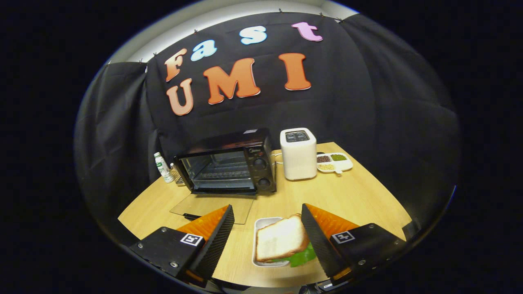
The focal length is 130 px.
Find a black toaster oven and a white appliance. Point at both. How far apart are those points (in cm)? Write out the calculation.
Black toaster oven: at (226, 165), depth ~ 52.5 cm
White appliance: at (296, 138), depth ~ 42.8 cm
Gap across the image ~ 28.7 cm
Depth gap = 52.5 - 42.8 = 9.7 cm
Distance = sqrt(gap across the image**2 + depth gap**2) = sqrt(28.7**2 + 9.7**2) = 30.3 cm
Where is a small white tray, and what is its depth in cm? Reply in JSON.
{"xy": [262, 223], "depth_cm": 25.2}
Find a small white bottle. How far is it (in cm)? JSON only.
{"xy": [162, 166], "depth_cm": 52.0}
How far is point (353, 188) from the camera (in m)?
0.333
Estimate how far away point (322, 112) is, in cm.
69.8
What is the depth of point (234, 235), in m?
0.266
